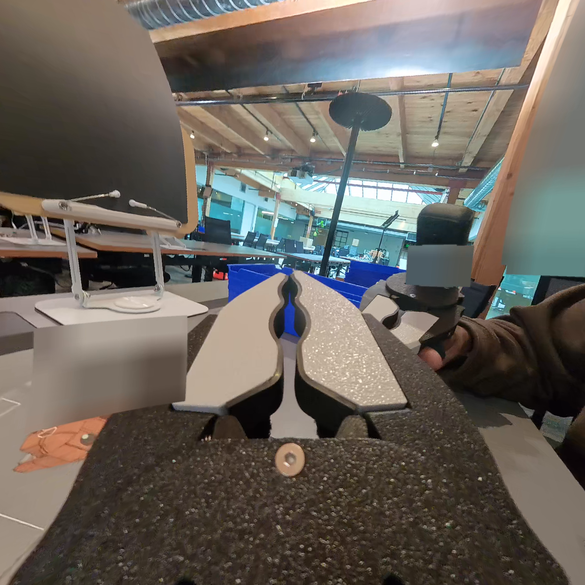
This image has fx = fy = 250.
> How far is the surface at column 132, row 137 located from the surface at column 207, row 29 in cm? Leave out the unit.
309.5
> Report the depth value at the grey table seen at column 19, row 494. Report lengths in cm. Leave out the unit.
14.3
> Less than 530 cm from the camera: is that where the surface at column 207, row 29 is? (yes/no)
yes
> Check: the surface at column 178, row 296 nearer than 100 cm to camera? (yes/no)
yes
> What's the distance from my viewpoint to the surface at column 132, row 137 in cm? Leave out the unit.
44.0
